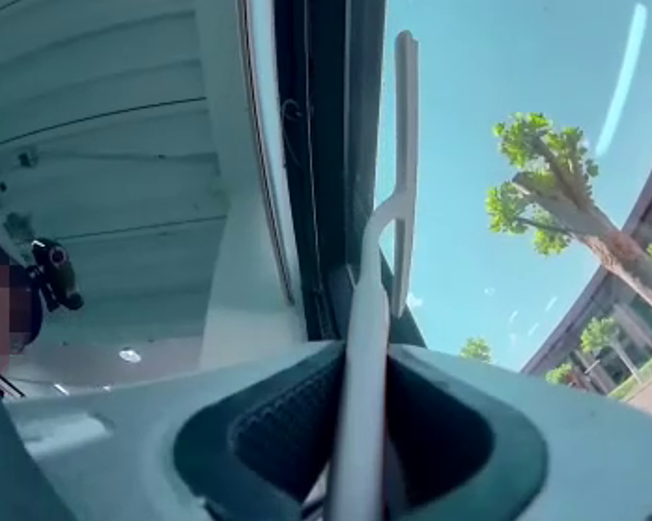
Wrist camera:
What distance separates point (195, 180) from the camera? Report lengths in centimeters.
144.7 cm
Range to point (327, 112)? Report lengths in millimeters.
390 mm
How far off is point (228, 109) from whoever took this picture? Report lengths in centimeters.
109.4 cm
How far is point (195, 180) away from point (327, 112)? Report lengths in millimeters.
1289 mm
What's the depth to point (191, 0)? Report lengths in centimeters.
86.1 cm
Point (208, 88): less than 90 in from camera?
Yep
